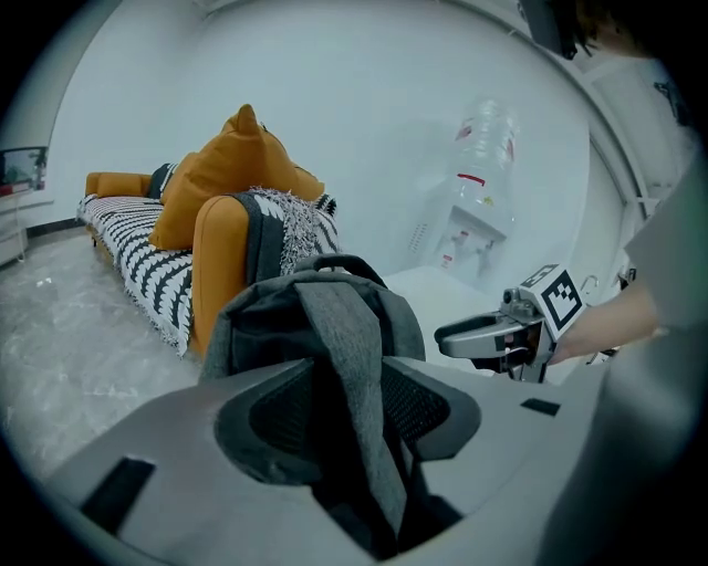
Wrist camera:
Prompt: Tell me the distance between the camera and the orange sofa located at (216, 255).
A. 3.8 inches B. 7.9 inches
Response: B. 7.9 inches

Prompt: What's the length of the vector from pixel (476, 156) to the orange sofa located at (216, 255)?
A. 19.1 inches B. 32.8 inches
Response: B. 32.8 inches

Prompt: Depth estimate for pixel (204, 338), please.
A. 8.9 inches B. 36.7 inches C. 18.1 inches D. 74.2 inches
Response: A. 8.9 inches

